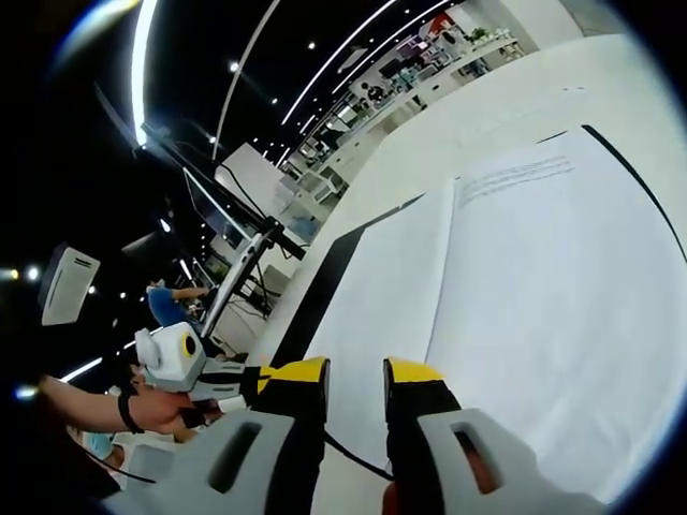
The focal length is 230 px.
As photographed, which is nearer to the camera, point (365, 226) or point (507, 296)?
point (507, 296)

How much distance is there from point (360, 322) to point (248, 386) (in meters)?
0.152

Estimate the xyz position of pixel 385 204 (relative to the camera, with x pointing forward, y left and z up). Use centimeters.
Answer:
(39.5, -6.0, 10.4)

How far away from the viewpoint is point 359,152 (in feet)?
7.940

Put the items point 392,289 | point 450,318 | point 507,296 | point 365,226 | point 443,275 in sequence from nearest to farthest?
point 507,296 < point 450,318 < point 443,275 < point 392,289 < point 365,226

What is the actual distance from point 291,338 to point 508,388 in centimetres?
31.7

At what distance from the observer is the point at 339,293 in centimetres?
31.0

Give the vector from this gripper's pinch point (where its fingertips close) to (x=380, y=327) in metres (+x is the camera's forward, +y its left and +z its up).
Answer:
(0.073, -0.021, 0.003)

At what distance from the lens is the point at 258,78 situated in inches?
111.38

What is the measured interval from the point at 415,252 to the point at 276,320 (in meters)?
0.347

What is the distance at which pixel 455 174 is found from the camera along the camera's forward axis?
274 millimetres

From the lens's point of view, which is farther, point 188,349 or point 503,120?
point 503,120

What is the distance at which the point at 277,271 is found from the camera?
1883 mm

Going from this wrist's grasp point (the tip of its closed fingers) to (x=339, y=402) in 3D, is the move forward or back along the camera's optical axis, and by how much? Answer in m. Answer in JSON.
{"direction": "forward", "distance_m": 0.045}

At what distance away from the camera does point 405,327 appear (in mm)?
174

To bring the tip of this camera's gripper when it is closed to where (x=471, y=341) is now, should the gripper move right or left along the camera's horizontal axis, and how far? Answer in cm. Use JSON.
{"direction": "right", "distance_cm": 6.9}

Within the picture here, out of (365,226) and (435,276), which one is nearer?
(435,276)

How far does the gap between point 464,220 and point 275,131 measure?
5814 millimetres

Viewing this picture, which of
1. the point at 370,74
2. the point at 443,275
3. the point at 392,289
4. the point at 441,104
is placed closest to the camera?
the point at 443,275

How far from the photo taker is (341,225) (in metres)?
0.514

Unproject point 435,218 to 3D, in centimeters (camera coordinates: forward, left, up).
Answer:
(23.6, -9.1, 4.9)

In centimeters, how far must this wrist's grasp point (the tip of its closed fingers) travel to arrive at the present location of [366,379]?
5.5

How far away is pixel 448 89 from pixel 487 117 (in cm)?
187.3

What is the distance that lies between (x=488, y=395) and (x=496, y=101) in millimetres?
519

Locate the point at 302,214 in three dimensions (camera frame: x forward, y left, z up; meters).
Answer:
(4.009, 0.914, 0.883)

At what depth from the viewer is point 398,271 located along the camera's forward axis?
232mm

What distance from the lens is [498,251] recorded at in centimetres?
14.2
